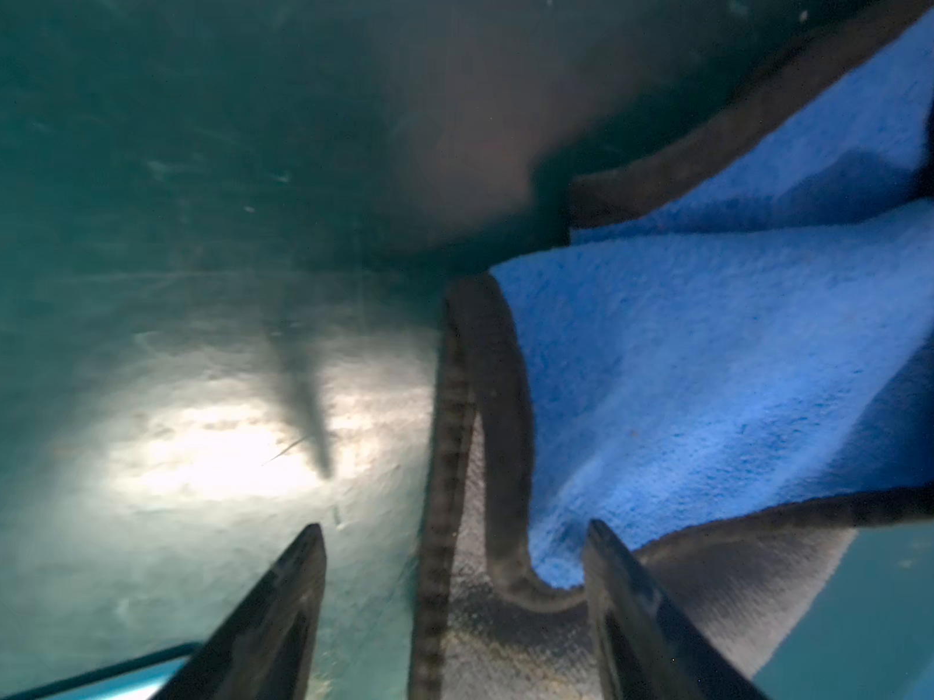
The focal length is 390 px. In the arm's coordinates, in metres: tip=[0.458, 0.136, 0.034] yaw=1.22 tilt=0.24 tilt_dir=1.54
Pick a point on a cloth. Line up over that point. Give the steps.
Cloth: pixel (734, 376)
Spot straight below the gripper: (430, 485)
Gap right in the image ≈ 0.074 m
Gap up in the image ≈ 0.038 m
Image right, in the arm's axes = (cos(yaw), sin(yaw)) = (cos(1.22), sin(1.22)) = (0.344, 0.939)
Image up, in the arm's axes = (-sin(yaw), cos(yaw)) = (-0.939, 0.344)
Move = gap right × image right + gap up × image up = 0.074 × (0.344, 0.939) + 0.038 × (-0.939, 0.344) = (-0.010, 0.083) m
Target = tip + move = (0.458, 0.136) + (-0.010, 0.083) = (0.448, 0.219) m
Length of the move = √((-0.010)² + 0.083²) = 0.084 m
Lined up before the move (within 0.02 m)? 0.084 ≥ 0.02, so no
